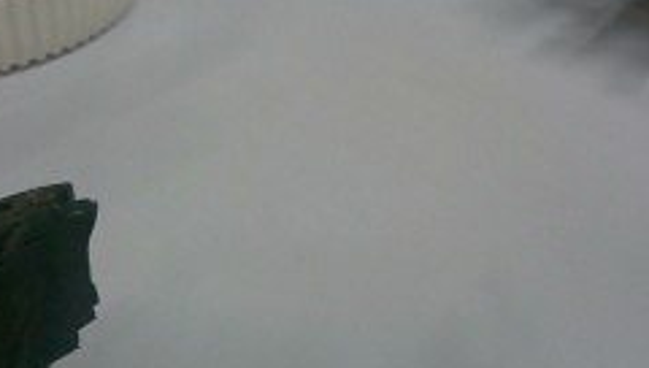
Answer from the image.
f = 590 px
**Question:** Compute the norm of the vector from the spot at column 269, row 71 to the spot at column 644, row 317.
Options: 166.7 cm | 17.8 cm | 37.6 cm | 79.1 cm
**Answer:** 17.8 cm

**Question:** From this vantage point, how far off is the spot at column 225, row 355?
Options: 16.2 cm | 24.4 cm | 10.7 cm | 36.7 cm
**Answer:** 16.2 cm

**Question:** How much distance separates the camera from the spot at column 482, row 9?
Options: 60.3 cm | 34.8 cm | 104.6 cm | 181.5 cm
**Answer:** 34.8 cm

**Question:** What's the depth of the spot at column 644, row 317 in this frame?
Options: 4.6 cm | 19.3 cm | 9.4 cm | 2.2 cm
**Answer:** 19.3 cm

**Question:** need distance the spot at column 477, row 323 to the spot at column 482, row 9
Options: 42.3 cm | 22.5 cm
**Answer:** 22.5 cm

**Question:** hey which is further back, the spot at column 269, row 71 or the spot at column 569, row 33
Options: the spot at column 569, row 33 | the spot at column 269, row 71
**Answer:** the spot at column 569, row 33

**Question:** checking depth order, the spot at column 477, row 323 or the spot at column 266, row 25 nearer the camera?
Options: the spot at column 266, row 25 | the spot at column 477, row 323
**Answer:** the spot at column 477, row 323

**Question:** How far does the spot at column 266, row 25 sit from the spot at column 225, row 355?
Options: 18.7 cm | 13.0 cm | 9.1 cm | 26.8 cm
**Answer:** 18.7 cm

